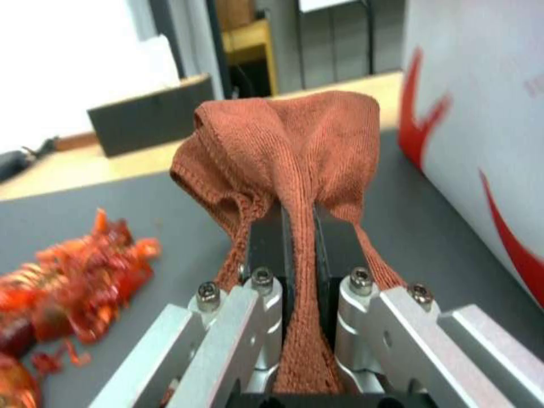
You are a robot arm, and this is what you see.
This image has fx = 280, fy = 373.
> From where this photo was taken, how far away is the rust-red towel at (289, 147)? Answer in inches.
approx. 5.3 inches
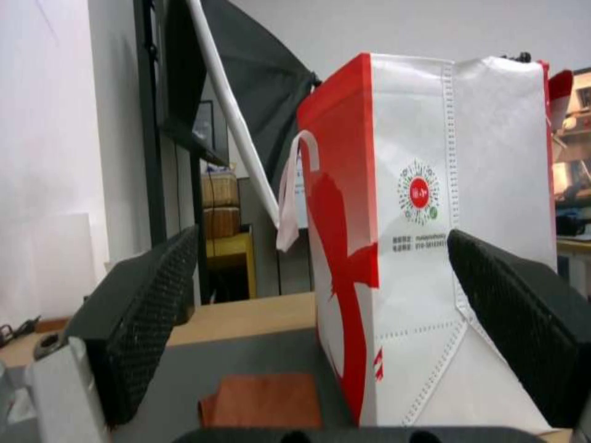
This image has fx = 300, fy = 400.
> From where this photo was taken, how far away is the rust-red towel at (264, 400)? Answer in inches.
approx. 13.8 inches
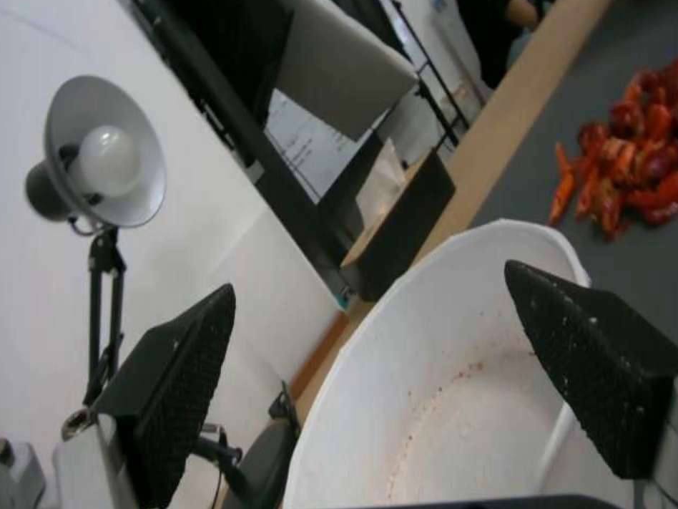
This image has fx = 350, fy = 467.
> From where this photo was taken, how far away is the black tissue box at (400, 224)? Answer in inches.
approx. 23.9 inches
